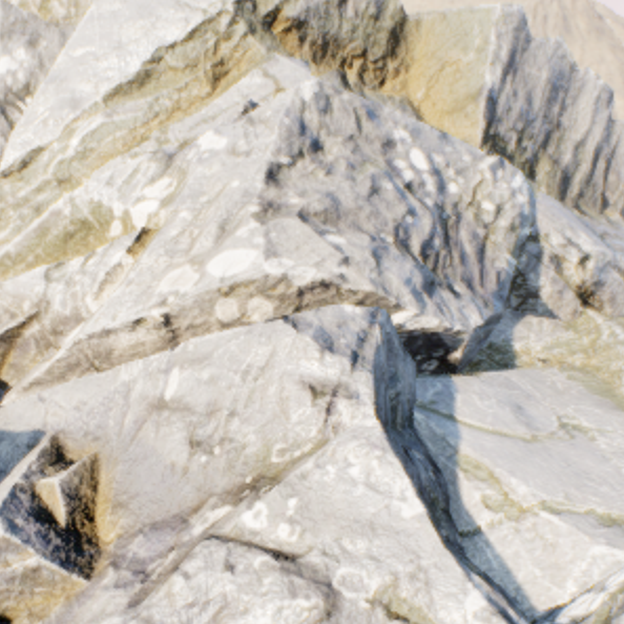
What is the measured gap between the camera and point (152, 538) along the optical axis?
6.90 metres

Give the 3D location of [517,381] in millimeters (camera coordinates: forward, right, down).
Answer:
(12753, 3569, 1347)

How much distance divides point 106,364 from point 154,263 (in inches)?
67.7

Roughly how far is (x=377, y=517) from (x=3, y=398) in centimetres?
759

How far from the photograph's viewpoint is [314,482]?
21.6 feet

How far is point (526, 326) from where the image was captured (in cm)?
1625

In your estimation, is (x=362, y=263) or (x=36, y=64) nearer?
(x=362, y=263)

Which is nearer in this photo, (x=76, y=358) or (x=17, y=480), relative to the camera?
(x=17, y=480)

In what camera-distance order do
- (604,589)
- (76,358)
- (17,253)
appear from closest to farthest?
(604,589) → (76,358) → (17,253)

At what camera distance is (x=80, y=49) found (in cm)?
1941

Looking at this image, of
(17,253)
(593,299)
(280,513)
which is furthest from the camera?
(593,299)

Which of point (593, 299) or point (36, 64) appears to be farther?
point (36, 64)

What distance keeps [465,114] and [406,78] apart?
109 inches

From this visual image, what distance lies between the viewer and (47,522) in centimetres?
720

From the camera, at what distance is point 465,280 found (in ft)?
46.5

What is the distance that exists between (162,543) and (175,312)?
366 centimetres

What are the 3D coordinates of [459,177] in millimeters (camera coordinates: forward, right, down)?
(15109, 2837, -2572)

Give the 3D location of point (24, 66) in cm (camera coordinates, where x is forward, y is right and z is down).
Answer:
(2082, -884, -736)

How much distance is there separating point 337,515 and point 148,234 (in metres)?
6.46

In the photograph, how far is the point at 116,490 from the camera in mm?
7859

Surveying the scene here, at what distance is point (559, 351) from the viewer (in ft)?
50.3

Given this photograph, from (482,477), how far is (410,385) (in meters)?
1.81

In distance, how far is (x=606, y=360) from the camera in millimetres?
14656
